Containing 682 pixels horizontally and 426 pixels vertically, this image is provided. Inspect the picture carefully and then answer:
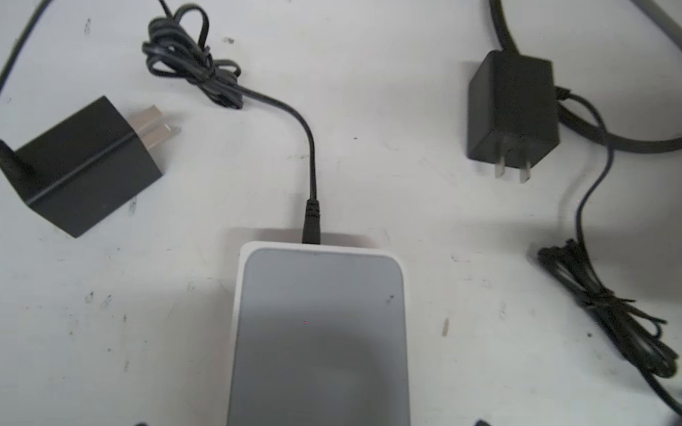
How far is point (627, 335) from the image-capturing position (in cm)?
15.7

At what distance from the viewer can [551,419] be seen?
0.15m

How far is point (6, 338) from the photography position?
0.13 metres

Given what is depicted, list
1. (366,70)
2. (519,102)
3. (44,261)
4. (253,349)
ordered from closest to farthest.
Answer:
(253,349)
(44,261)
(519,102)
(366,70)

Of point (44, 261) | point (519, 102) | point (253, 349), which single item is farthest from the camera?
point (519, 102)

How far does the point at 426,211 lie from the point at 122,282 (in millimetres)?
150

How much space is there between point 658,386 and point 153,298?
8.50 inches

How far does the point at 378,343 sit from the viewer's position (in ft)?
0.42

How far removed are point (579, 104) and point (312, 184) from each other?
17.0cm

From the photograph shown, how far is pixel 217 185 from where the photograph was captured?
0.558ft

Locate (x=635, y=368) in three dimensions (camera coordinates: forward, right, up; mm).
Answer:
(163, 132, -66)

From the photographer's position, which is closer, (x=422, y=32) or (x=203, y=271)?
(x=203, y=271)

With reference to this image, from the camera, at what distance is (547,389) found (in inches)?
6.05

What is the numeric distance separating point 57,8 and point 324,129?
0.18m

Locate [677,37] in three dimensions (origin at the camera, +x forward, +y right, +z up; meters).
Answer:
(0.257, 0.219, 0.106)

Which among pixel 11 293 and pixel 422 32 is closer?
pixel 11 293

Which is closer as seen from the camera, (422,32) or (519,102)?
(519,102)

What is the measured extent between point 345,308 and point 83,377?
0.365 feet

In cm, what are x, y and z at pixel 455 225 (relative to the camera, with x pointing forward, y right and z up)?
(18.0, 5.7, -0.7)

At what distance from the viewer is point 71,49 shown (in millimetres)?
192

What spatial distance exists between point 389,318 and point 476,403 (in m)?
0.06

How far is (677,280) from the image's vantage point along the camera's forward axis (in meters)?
0.18

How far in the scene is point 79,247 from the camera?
0.485 feet
